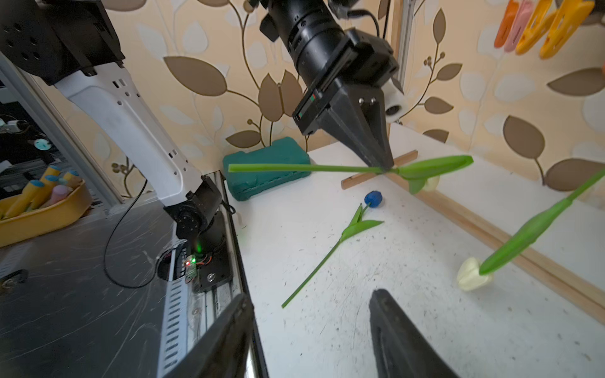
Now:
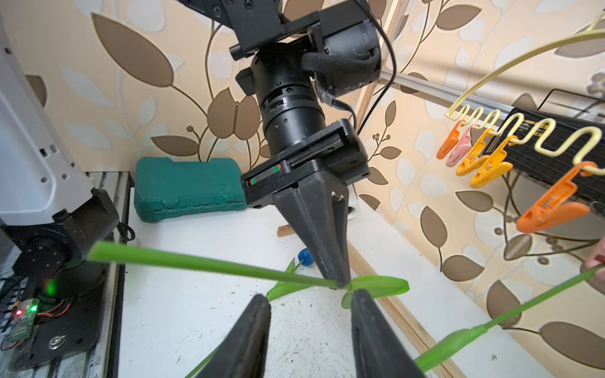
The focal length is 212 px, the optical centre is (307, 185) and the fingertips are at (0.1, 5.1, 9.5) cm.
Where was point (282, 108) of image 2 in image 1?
[302, 43]
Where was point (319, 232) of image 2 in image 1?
[356, 135]
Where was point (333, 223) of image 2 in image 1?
[367, 125]
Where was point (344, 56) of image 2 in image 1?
out of view
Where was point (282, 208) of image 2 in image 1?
[325, 127]
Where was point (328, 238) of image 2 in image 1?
[364, 137]
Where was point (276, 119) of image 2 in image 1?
[301, 56]
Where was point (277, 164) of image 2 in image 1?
[312, 94]
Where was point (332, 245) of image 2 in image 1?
[369, 141]
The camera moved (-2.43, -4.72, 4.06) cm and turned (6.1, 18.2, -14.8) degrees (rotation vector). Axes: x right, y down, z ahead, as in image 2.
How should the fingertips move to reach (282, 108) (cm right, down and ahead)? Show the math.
Match in image 1: (302, 43)
Lens distortion: small, but non-square pixels can throw off triangulation
Depth ≈ 17.6 cm
Right of the camera ≈ -2.1 cm
Down from the camera ≈ -6.0 cm
From the fingertips = (right, down, depth) - fingertips = (-2.1, -6.0, 17.6) - (0.1, 5.1, 9.5) = (-2.2, -11.1, 8.1) cm
Would closing now pinch that exact spot? no
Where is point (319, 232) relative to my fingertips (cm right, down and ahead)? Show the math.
Match in image 1: (356, 135)
Lens distortion: small, but non-square pixels can throw off triangulation
Depth ≈ 15.0 cm
Right of the camera ≈ 0.9 cm
Down from the camera ≈ 3.1 cm
From the fingertips = (right, down, depth) - fingertips = (0.9, 3.1, 15.0) - (0.1, 5.1, 9.5) = (0.8, -2.0, 5.5) cm
Would closing now pinch that exact spot? no
